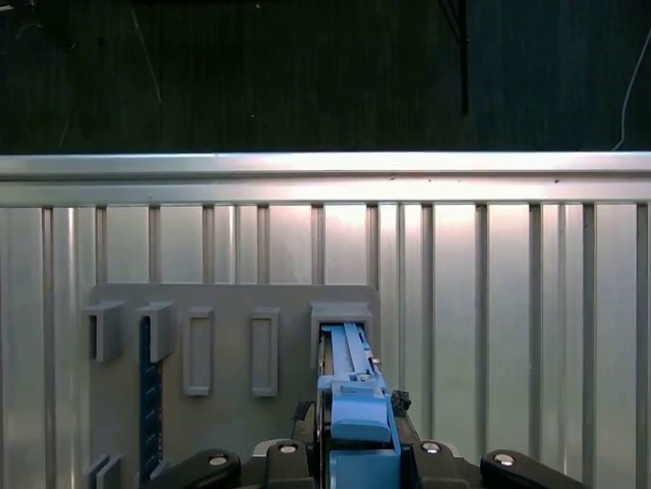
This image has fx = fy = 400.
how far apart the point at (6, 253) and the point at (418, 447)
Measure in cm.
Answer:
32
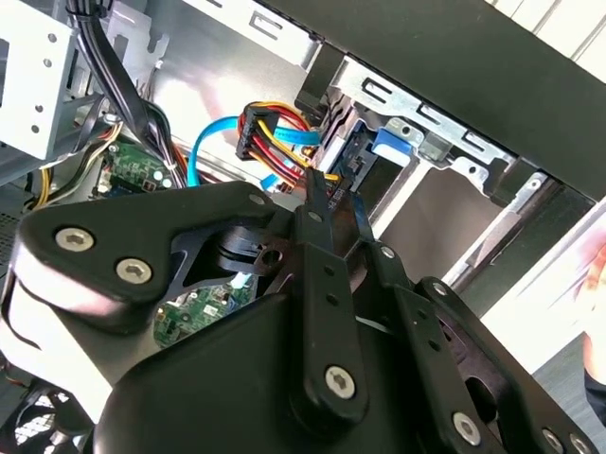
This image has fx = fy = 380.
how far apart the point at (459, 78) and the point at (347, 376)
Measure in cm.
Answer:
12
